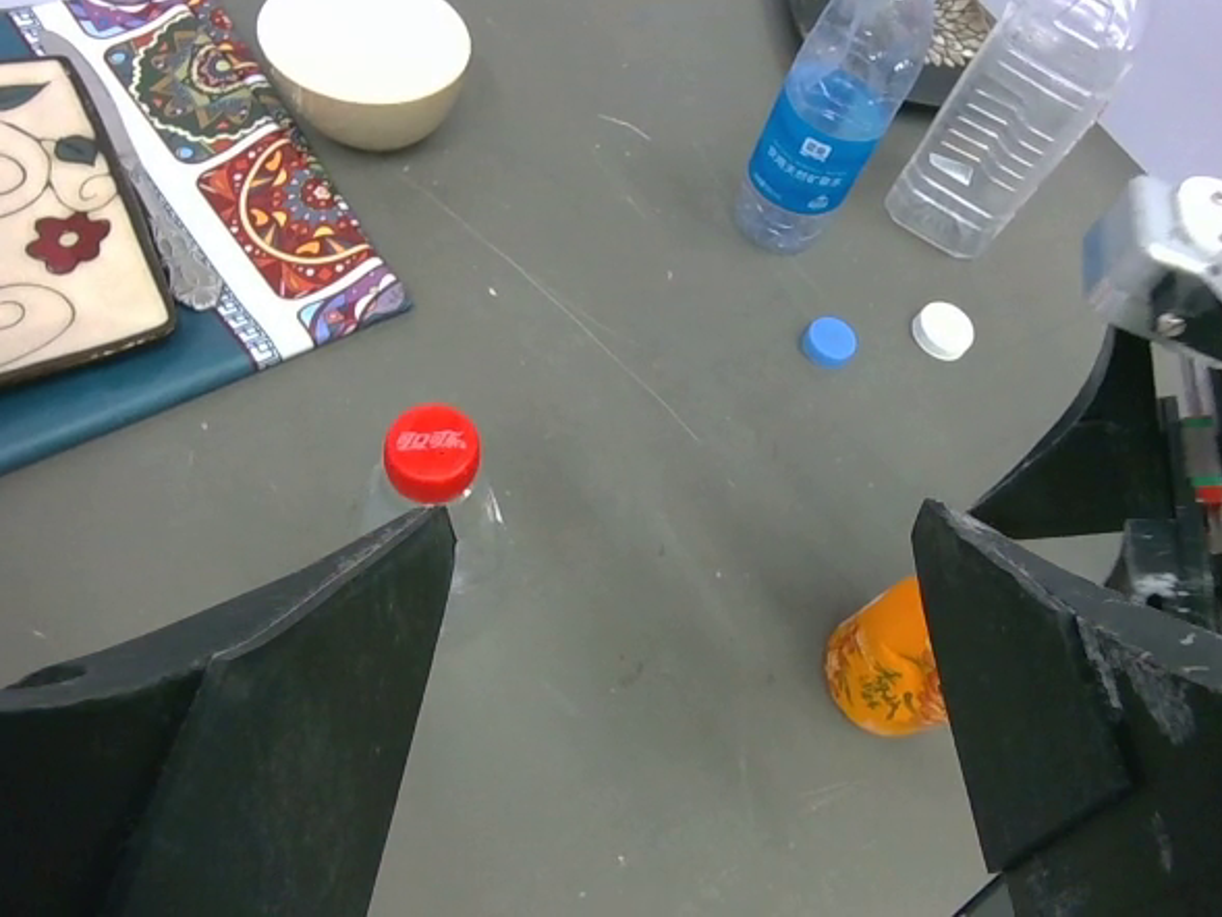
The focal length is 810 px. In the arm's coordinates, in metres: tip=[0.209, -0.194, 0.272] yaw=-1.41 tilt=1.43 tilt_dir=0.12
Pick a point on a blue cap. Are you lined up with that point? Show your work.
Blue cap: at (826, 341)
Going straight down, the gripper lands at: (543, 757)
Error right in the image ≈ 0.155 m
Error up in the image ≈ 0.249 m
Image right, in the arm's axes = (cos(yaw), sin(yaw)) = (cos(-1.41), sin(-1.41)) = (0.160, -0.987)
Image up, in the arm's axes = (-sin(yaw), cos(yaw)) = (0.987, 0.160)
Move = error right × image right + error up × image up = 0.155 × (0.160, -0.987) + 0.249 × (0.987, 0.160) = (0.271, -0.113) m
Target = tip + move = (0.209, -0.194) + (0.271, -0.113) = (0.480, -0.307) m
Distance to move = √(0.271² + (-0.113)²) = 0.294 m
Lined up (within 0.02 m)? 0.294 ≥ 0.02, so no
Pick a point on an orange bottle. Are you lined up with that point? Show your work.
Orange bottle: at (882, 677)
Going straight down, the gripper lands at: (543, 757)
Error right in the image ≈ 0.145 m
Error up in the image ≈ 0.031 m
Image right, in the arm's axes = (cos(yaw), sin(yaw)) = (cos(-1.41), sin(-1.41)) = (0.160, -0.987)
Image up, in the arm's axes = (-sin(yaw), cos(yaw)) = (0.987, 0.160)
Move = error right × image right + error up × image up = 0.145 × (0.160, -0.987) + 0.031 × (0.987, 0.160) = (0.054, -0.138) m
Target = tip + move = (0.209, -0.194) + (0.054, -0.138) = (0.263, -0.332) m
Distance to move = √(0.054² + (-0.138)²) = 0.148 m
Lined up (within 0.02 m)? 0.148 ≥ 0.02, so no
